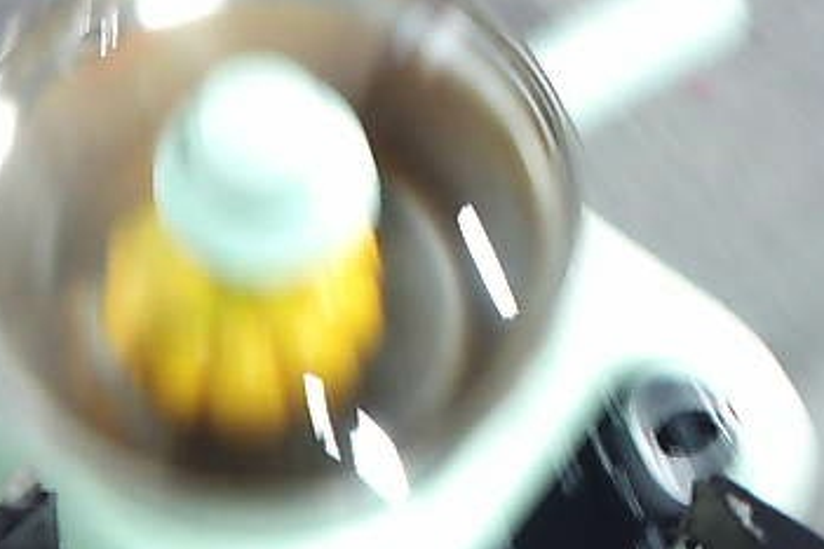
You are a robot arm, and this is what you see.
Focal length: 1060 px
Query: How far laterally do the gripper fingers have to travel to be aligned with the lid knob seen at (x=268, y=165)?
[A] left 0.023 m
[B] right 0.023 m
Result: [A]
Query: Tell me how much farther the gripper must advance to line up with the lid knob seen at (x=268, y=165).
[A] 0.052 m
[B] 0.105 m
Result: [B]
